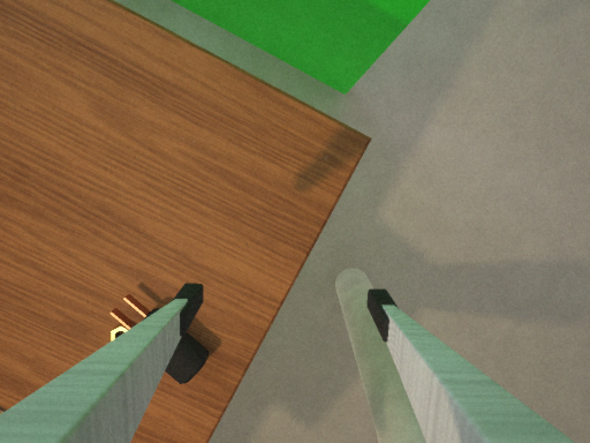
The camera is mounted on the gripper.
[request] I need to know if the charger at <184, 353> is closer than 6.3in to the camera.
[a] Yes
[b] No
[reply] [b] No
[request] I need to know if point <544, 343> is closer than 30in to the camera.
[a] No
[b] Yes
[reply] [a] No
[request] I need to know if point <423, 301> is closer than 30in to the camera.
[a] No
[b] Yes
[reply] [a] No
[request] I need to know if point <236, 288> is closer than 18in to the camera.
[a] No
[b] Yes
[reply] [b] Yes
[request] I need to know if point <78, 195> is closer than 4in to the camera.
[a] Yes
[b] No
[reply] [b] No
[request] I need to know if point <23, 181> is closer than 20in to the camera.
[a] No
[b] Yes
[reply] [b] Yes
